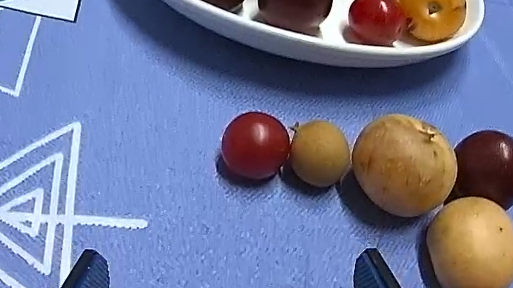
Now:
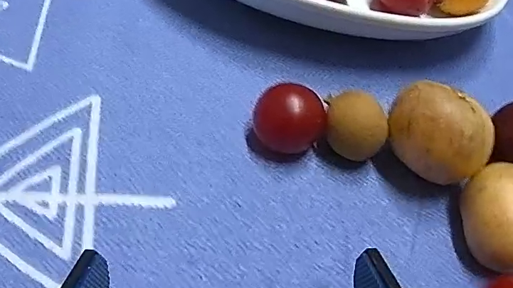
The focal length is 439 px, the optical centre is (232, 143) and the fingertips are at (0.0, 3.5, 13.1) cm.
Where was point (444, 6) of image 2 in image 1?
[416, 32]
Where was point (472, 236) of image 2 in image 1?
[438, 267]
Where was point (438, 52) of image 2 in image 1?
[410, 78]
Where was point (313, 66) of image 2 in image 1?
[284, 94]
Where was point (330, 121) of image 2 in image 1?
[295, 150]
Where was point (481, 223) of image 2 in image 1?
[447, 256]
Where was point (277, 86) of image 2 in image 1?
[245, 115]
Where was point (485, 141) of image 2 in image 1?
[444, 184]
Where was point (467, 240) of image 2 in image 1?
[434, 270]
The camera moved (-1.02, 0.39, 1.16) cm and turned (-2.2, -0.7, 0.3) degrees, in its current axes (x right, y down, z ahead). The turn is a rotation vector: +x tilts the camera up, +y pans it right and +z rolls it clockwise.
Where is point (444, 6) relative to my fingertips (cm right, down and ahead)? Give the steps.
Match in image 1: (416, 32)
Lens distortion: too large to triangulate
Estimated depth ≈ 22.5 cm
Right of the camera ≈ 12.3 cm
Down from the camera ≈ -8.0 cm
From the fingertips = (right, down, depth) - fingertips = (12.3, -8.0, 22.5) - (0.0, 3.5, 13.1) = (12.3, -11.5, 9.4) cm
If I closed now, would that point be between the fingertips? no
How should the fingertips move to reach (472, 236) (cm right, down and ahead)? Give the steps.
Match in image 1: (438, 267)
Lens distortion: too large to triangulate
Estimated depth ≈ 14.7 cm
Right of the camera ≈ 9.2 cm
Down from the camera ≈ 3.5 cm
From the fingertips = (right, down, depth) - fingertips = (9.2, 3.5, 14.7) - (0.0, 3.5, 13.1) = (9.2, 0.0, 1.6) cm
If I closed now, would that point be between the fingertips? no
